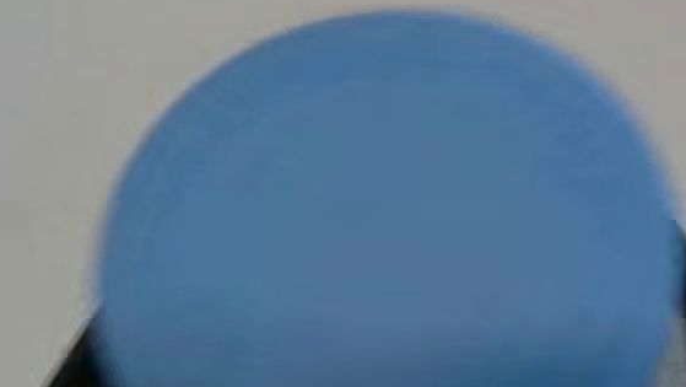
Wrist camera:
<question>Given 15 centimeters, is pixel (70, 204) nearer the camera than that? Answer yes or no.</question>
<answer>No.</answer>
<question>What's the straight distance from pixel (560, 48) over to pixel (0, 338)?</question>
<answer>It comes to 21.0 centimeters.</answer>
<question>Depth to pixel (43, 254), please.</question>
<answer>It's roughly 26.2 centimeters from the lens.</answer>
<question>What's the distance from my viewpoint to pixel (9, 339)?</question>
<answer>About 24.6 centimeters from the camera.</answer>
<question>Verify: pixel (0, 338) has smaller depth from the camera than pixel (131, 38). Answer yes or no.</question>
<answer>Yes.</answer>
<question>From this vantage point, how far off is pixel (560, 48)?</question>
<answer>About 28.0 centimeters.</answer>
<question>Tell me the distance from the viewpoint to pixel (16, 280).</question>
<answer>About 25.8 centimeters from the camera.</answer>
